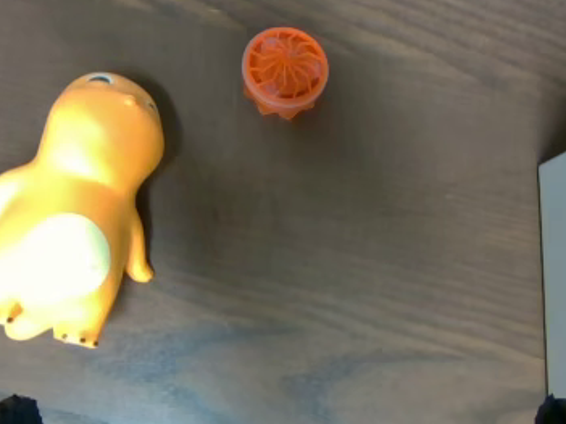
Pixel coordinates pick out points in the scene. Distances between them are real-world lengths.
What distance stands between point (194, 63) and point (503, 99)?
207mm

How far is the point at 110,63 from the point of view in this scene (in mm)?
329

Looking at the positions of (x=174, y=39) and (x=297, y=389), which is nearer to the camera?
(x=297, y=389)

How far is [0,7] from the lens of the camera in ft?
1.078

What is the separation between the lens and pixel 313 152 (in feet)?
1.090

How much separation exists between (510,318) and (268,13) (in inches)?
9.83

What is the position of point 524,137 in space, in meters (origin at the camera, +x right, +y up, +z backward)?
(0.162, 0.050, -0.353)

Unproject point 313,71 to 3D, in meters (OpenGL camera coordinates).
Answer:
(0.018, 0.084, -0.319)

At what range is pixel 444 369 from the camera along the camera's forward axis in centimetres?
31.2

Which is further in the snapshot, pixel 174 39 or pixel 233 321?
pixel 174 39

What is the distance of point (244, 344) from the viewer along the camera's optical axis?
0.987 feet

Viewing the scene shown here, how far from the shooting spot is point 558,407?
0.276 ft

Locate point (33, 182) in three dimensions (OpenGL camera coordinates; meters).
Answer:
(-0.120, 0.014, -0.252)

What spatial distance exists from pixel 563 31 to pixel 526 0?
34 mm

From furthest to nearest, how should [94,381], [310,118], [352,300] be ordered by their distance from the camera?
[310,118], [352,300], [94,381]

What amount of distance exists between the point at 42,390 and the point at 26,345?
27 mm

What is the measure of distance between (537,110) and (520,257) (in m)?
0.103

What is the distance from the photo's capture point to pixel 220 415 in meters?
0.291

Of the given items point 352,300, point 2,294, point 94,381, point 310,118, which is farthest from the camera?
point 310,118

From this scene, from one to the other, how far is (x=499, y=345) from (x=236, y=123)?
214 millimetres

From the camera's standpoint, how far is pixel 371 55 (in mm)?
352

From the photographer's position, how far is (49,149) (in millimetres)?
257

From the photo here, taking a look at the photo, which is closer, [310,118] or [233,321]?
[233,321]
